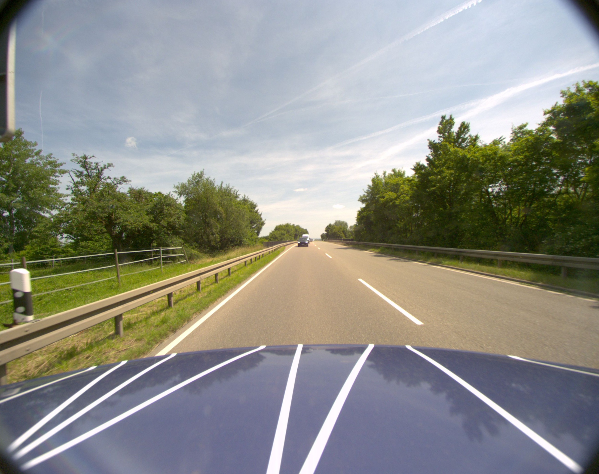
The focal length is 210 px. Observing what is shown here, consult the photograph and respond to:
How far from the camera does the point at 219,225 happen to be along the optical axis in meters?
23.9

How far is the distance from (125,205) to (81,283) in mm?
6679

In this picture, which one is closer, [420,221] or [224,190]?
[420,221]

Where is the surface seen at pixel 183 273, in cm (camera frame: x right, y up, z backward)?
(-689, -202, -1239)

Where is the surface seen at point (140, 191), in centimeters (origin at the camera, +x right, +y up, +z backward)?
(-1288, 387, -1695)

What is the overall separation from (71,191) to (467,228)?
88.5 ft

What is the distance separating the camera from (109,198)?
1281 cm

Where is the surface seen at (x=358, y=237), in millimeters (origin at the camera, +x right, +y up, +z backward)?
(12184, 398, -44199)

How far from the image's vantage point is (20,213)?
2166cm

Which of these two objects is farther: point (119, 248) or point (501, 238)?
point (119, 248)

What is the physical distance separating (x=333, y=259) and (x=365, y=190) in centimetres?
1667

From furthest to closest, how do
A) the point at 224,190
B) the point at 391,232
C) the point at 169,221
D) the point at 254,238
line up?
the point at 254,238 → the point at 391,232 → the point at 224,190 → the point at 169,221

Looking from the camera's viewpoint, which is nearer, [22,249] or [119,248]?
[119,248]

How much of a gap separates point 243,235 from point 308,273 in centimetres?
1789

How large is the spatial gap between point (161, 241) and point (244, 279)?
12.3 meters

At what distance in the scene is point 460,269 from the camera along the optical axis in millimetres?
8797

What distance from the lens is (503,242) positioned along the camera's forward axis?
11.3 meters

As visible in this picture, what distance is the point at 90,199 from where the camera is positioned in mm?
12875

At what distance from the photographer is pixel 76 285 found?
10012 mm

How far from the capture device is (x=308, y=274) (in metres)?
9.35

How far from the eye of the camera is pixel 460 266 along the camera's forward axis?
9.33 meters

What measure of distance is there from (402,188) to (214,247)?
21.8 metres

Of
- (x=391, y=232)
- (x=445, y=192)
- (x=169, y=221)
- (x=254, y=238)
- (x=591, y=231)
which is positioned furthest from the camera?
(x=254, y=238)
